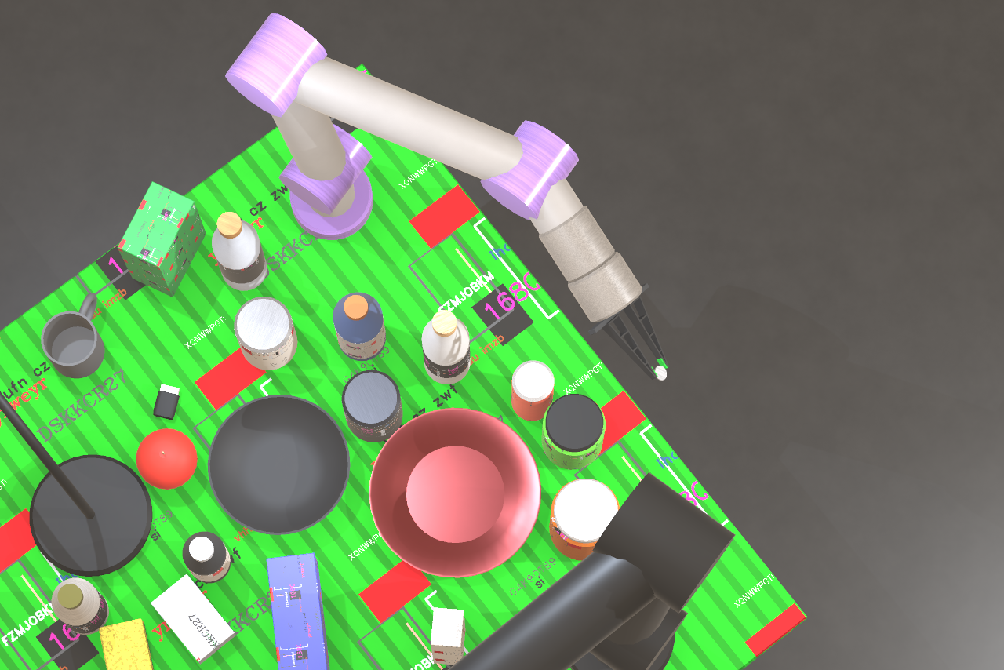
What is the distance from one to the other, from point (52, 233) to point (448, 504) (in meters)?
1.018

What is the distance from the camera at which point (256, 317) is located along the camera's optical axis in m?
3.842

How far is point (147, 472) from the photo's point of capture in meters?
3.850

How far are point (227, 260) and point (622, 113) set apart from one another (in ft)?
3.358

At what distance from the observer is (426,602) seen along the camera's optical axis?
152.49 inches

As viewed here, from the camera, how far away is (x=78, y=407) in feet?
12.888

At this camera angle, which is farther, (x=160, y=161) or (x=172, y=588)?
(x=160, y=161)

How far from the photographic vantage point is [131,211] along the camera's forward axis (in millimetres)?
4625

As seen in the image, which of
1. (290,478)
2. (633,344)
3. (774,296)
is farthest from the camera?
(774,296)

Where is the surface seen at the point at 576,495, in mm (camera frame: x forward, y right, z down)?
(3760, 92, 199)

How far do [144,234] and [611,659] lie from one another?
31.15 inches

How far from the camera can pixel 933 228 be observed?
4.621 meters

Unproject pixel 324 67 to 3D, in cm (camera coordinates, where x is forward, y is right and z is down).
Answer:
(350.0, -20.5, -30.9)

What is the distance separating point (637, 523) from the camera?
3.352 metres

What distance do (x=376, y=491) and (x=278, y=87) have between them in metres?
0.647

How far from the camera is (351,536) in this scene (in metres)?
3.892

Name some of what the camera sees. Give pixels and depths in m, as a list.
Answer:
- box (161, 239): 3.808 m

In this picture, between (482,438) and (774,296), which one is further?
(774,296)
